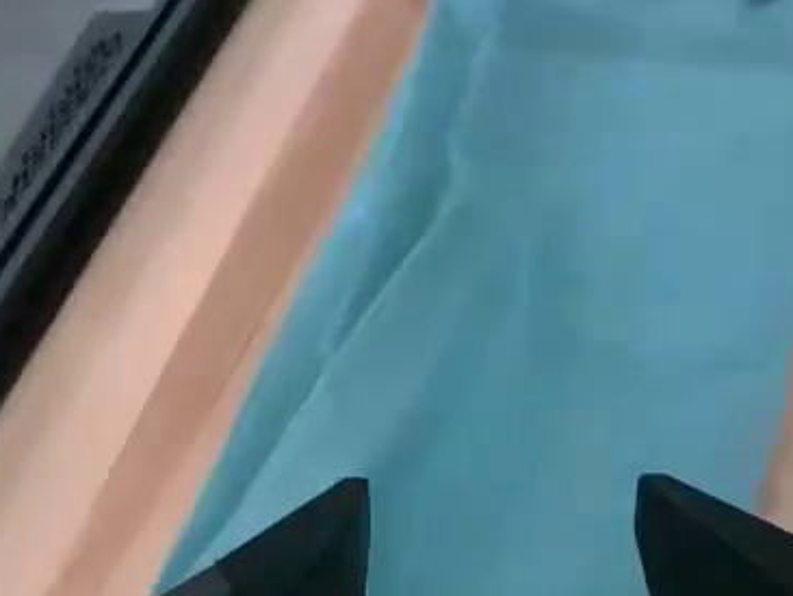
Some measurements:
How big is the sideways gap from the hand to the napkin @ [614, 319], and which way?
right 36 mm
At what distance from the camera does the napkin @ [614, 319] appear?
189 mm
